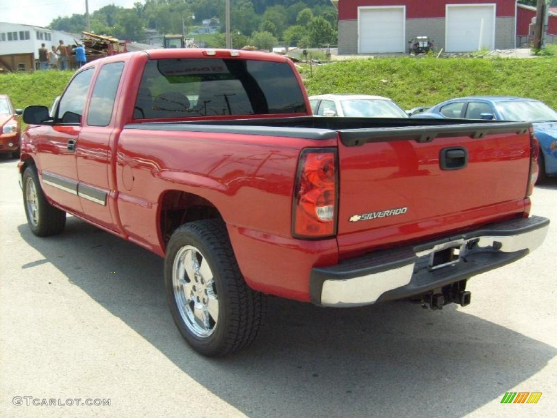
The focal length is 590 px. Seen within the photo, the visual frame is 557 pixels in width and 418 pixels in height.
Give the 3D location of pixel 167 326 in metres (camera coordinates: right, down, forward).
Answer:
(-0.81, 0.86, 4.28)

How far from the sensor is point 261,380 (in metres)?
3.49

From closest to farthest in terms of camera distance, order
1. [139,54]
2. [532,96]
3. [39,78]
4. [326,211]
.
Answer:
[326,211] → [139,54] → [532,96] → [39,78]

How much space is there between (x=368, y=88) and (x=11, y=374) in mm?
19125

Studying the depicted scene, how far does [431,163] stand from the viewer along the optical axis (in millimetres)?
3305

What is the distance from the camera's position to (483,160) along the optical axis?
142 inches

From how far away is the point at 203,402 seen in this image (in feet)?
10.7

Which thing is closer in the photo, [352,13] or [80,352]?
[80,352]

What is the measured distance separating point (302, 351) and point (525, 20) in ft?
151

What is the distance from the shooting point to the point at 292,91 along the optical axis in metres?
5.47

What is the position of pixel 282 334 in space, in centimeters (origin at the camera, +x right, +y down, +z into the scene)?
(3, 89, 415)

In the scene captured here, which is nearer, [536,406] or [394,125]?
[536,406]

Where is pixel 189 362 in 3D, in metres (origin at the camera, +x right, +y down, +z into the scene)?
(-0.56, 0.97, 3.72)

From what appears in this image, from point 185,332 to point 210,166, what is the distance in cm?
118

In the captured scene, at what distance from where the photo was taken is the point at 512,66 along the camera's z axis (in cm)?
2128

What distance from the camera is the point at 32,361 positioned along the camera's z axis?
12.3 feet

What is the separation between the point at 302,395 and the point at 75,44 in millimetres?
31341

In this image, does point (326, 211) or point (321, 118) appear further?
point (321, 118)

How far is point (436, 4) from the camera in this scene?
119 feet

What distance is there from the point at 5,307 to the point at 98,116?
1732mm

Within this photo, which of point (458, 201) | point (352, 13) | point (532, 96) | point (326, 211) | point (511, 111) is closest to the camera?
point (326, 211)

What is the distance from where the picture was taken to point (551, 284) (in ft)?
16.5

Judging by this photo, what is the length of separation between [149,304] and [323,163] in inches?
95.9
